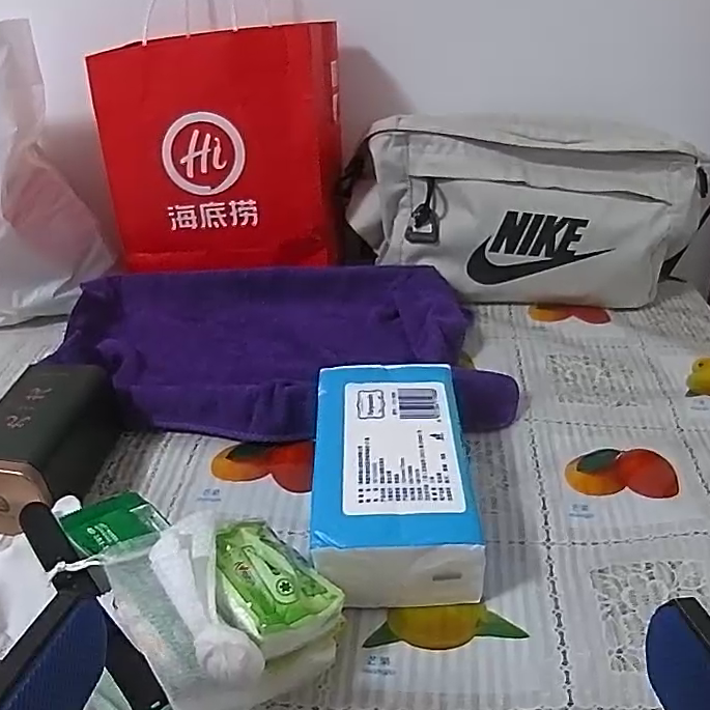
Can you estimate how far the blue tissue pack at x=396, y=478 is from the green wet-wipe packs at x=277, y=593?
9.4 centimeters
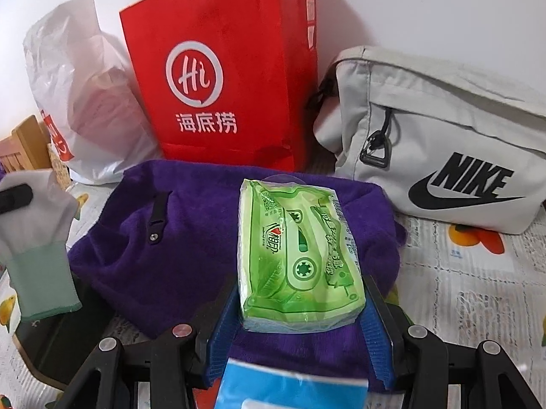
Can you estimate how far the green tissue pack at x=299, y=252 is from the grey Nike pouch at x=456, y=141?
21.0 centimeters
